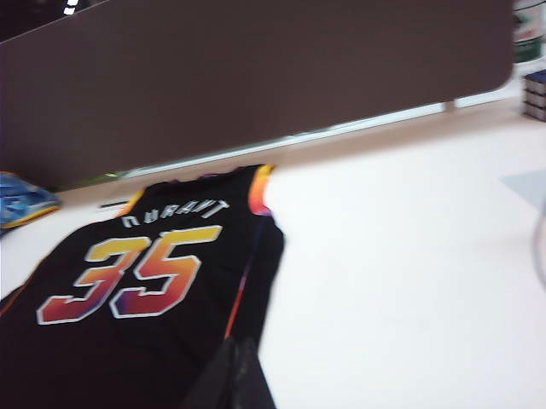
[request] What's the depth of the spot at pixel <210, 346> in this frame?
[reply] I'd estimate 36.4 centimetres.
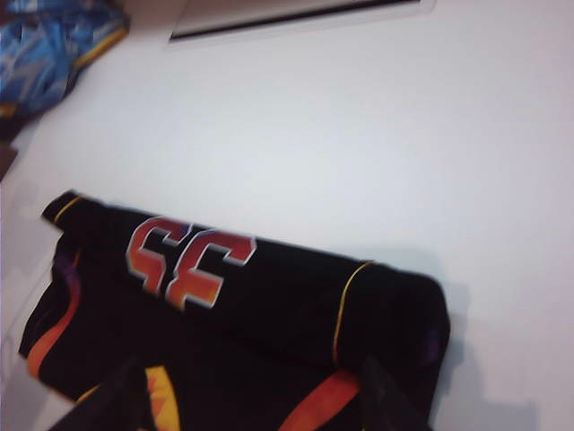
[request] What's the depth of the spot at pixel <336, 153> in this frame?
[reply] I'd estimate 35.4 centimetres.
